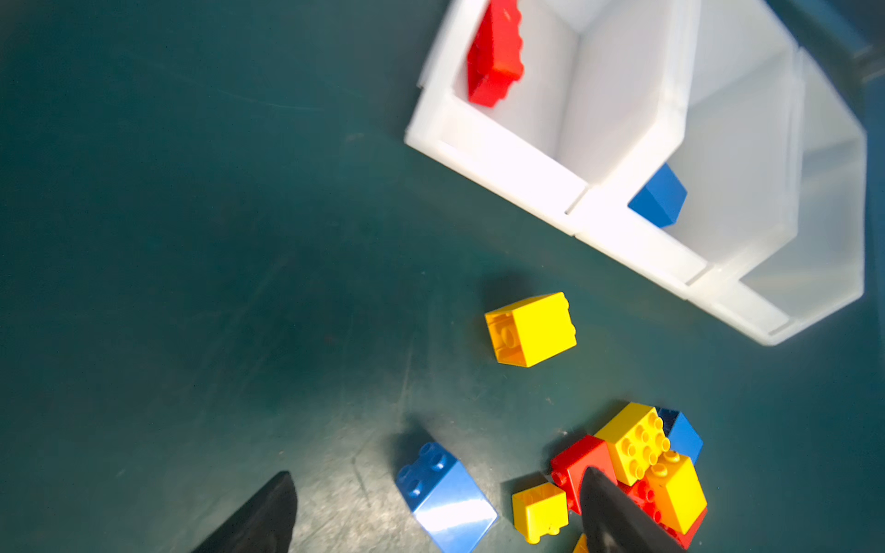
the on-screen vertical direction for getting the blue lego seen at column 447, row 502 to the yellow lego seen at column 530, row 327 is up
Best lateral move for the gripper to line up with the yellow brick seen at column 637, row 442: right.
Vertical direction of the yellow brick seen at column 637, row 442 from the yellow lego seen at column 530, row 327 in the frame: down
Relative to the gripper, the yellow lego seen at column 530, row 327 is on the right.
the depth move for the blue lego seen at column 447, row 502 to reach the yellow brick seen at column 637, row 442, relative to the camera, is farther
